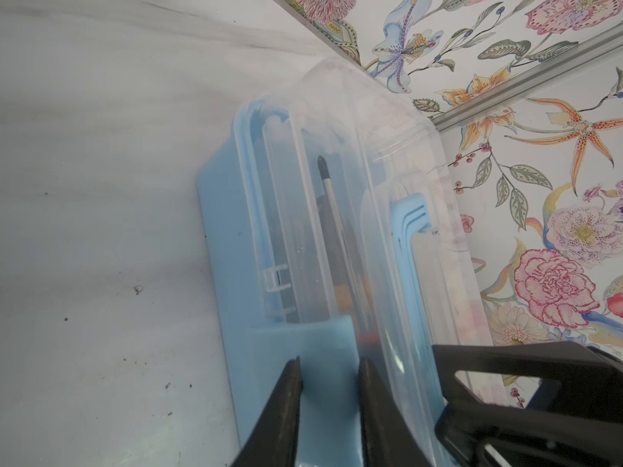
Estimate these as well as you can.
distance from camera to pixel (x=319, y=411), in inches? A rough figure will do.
About 3 inches
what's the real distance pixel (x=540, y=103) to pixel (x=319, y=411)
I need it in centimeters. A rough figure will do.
About 75 centimeters
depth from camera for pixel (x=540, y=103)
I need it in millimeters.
About 535 millimeters
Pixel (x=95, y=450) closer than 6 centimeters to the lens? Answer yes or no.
No
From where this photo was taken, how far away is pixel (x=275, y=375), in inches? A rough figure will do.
About 4 inches
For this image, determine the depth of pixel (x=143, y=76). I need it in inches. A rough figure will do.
About 7 inches
